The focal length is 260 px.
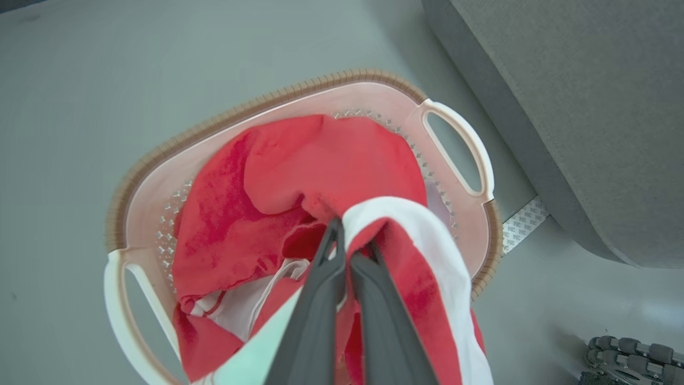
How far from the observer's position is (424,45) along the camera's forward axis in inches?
18.40

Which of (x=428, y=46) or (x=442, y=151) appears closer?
(x=442, y=151)

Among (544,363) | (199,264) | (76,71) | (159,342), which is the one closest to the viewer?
(199,264)

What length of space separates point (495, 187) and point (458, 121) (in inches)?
10.29

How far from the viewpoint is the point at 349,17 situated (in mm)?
448

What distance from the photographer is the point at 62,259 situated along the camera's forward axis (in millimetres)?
289

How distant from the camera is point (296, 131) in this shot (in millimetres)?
235

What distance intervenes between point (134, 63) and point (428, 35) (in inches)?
18.91

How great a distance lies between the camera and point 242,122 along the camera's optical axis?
223mm

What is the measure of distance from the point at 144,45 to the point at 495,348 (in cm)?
69.3

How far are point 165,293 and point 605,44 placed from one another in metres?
0.455

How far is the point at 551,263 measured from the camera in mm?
440

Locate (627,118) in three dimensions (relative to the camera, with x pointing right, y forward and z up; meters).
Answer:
(0.289, 0.251, 0.085)

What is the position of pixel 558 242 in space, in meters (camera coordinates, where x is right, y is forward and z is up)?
(0.380, 0.451, -0.071)

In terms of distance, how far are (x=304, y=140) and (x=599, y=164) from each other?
1.110ft

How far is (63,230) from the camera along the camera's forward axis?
296 millimetres

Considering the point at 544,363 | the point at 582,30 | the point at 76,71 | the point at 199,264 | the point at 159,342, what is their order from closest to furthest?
1. the point at 199,264
2. the point at 582,30
3. the point at 159,342
4. the point at 76,71
5. the point at 544,363

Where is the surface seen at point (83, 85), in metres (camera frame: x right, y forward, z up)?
(-0.354, 0.334, 0.158)

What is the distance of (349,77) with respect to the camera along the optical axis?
245 mm

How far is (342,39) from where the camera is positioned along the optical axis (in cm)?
43.5

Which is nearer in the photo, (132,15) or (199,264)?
(199,264)

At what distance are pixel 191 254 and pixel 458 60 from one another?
45.7 cm

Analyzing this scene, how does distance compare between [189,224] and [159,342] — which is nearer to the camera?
[189,224]
